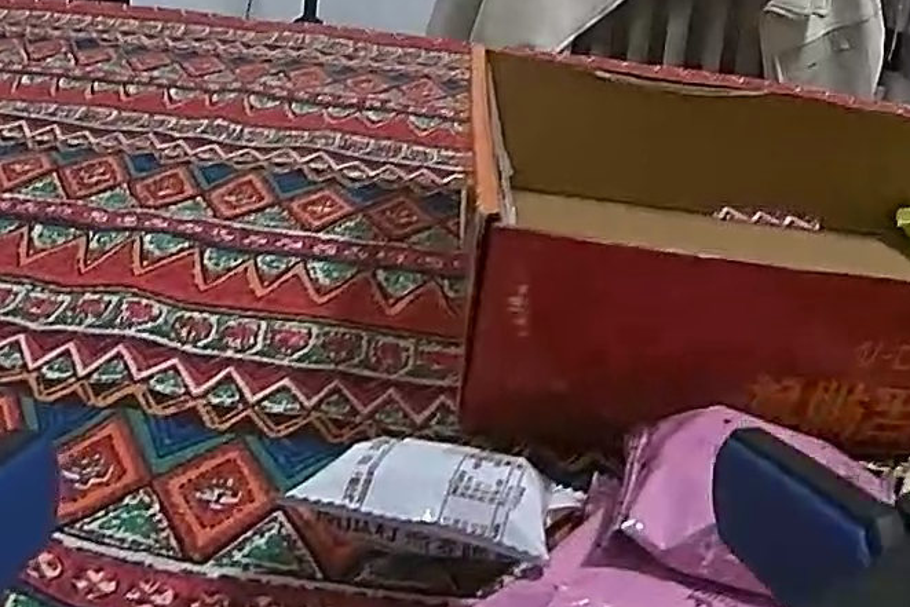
> Would cropping away the left half of this picture keep the pink packet near column 668, row 519 in view?
Yes.
> Rotate the picture 90 degrees clockwise: which edge, top or bottom, is the pink packet near column 668, row 519 now closer to?
Bottom.
> Which direction, right or left, would a camera pan that heads toward the cardboard box near column 621, row 309?
Right.
